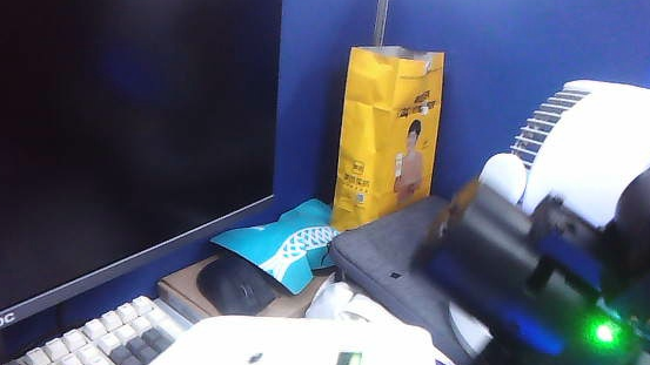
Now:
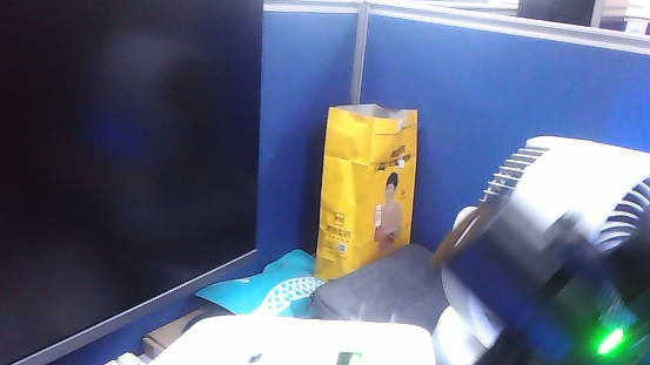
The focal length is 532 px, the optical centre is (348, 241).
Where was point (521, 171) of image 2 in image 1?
[557, 116]
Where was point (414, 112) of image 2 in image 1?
[441, 54]
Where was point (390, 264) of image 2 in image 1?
[409, 216]
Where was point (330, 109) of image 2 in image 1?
[353, 50]
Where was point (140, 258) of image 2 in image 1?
[153, 199]
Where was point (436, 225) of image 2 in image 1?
[460, 176]
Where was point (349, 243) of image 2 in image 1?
[368, 193]
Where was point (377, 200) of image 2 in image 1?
[399, 148]
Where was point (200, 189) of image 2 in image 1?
[215, 129]
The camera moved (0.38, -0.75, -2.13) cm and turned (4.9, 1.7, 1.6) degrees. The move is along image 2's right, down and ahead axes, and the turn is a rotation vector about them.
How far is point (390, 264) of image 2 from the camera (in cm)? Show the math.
Same point in image 1: (409, 216)
Lens distortion: small
Corrected for the turn = (409, 216) rotated by (-4.9, -1.7, -1.6) degrees = (393, 260)
Parallax in y = 260 - 264 = -4 px, too small to triangulate
Depth ≈ 82.9 cm
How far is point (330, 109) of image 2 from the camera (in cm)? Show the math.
Same point in image 1: (353, 50)
Lens distortion: small
Corrected for the turn = (353, 50) rotated by (-4.9, -1.7, -1.6) degrees = (333, 100)
Parallax in y = 100 - 109 = -9 px, too small to triangulate
Depth ≈ 78.3 cm
